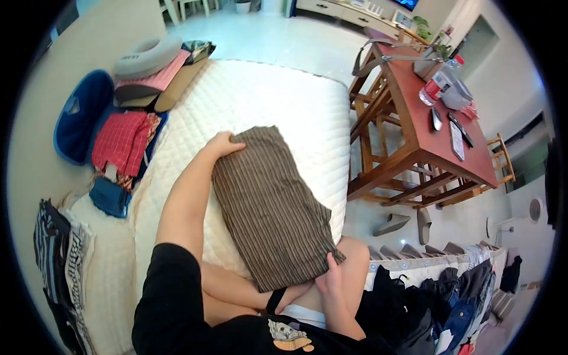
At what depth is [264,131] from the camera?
1.771 ft

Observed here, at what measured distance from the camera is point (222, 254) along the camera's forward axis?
1.572 ft

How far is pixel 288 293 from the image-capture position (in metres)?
0.47

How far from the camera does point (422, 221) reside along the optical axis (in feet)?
3.16

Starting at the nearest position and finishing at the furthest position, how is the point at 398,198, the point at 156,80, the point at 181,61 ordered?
1. the point at 156,80
2. the point at 181,61
3. the point at 398,198

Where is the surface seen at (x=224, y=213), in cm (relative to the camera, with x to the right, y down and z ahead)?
(-15.8, 8.1, 47.1)

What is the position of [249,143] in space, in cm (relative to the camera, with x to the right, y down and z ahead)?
(-9.9, -11.8, 52.4)

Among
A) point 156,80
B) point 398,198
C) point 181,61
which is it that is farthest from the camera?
point 398,198

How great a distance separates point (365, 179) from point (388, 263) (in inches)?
14.23

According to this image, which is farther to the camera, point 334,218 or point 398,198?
point 398,198

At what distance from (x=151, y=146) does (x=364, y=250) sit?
2.542 ft

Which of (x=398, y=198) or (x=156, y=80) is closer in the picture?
(x=156, y=80)

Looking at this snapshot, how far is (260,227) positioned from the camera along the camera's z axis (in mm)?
482

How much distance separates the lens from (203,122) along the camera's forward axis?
0.56 metres

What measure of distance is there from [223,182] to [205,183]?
0.14m

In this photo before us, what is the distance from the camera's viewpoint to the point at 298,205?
0.50m

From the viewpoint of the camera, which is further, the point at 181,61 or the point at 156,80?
the point at 181,61

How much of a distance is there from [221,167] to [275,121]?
240mm

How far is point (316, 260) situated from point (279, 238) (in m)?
0.12

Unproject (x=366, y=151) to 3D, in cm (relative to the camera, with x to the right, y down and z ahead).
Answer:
(40.2, -15.4, 80.4)

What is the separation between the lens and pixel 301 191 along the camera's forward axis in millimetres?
505

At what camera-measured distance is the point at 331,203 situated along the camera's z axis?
542 millimetres

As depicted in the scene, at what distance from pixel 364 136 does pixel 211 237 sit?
80.2 centimetres
